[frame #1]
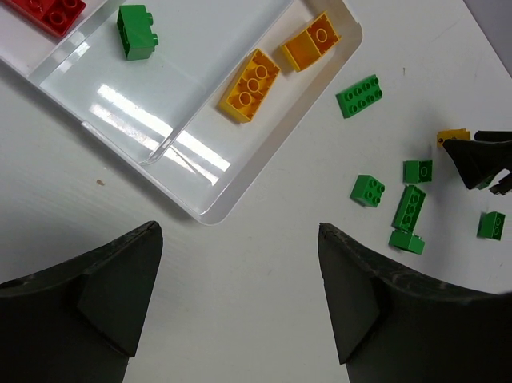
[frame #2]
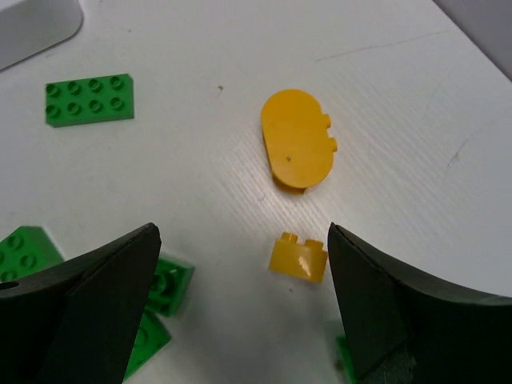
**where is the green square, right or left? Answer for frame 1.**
right

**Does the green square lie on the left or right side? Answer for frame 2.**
left

